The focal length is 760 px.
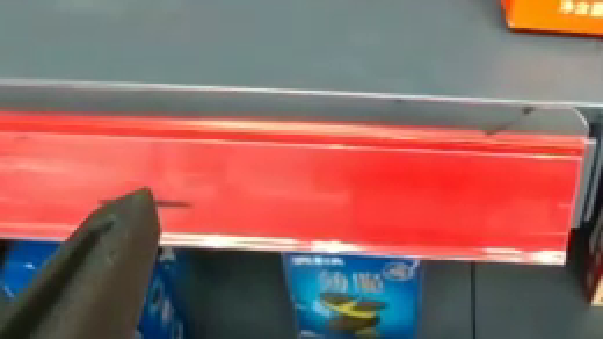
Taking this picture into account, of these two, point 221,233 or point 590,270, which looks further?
point 590,270

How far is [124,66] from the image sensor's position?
22.9 cm

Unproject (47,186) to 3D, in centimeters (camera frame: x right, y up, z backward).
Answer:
(-7.4, -0.6, -23.5)

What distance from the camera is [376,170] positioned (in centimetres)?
21.7

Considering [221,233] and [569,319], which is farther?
[569,319]

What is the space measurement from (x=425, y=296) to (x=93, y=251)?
55.1 centimetres

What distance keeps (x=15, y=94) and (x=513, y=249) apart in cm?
15.2

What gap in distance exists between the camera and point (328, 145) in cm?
21.6

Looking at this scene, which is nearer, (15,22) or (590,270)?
(15,22)

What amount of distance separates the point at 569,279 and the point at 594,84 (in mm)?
455

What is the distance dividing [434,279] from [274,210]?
437 mm

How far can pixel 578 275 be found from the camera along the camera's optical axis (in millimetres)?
624

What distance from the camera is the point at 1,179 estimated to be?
0.776ft

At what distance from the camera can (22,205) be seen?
24.0cm

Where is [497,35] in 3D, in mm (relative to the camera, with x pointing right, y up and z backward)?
(59, 40, -224)

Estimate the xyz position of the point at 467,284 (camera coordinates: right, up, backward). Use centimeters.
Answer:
(14.3, -9.8, -63.3)

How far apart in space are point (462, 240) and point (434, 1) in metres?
0.075

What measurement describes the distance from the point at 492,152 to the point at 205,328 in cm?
46.3

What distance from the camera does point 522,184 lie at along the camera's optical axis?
21.2 cm

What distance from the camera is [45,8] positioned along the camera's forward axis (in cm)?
25.0

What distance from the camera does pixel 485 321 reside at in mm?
611
